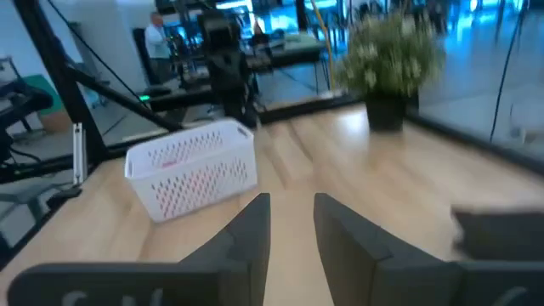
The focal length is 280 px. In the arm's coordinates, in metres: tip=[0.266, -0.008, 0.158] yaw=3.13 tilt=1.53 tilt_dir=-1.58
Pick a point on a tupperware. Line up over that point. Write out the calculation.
Tupperware: at (195, 170)
Spot straight below the gripper: below the picture
Error right in the picture ≈ -0.137 m
Error up in the picture ≈ 0.260 m
Picture right, in the arm's axes = (cos(yaw), sin(yaw)) = (cos(3.13), sin(3.13)) = (-1.000, 0.012)
Picture up, in the arm's axes = (-sin(yaw), cos(yaw)) = (-0.012, -1.000)
Move = error right * picture right + error up * picture up = -0.137 * (-1.000, 0.012) + 0.260 * (-0.012, -1.000) = (0.134, -0.262) m
New position = tip + move = (0.266, -0.008) + (0.134, -0.262) = (0.400, -0.270) m
Distance to move = sqrt(0.134^2 + (-0.262)^2) = 0.294 m
Lined up already (within 0.02 m)? 0.294 >= 0.02, so no
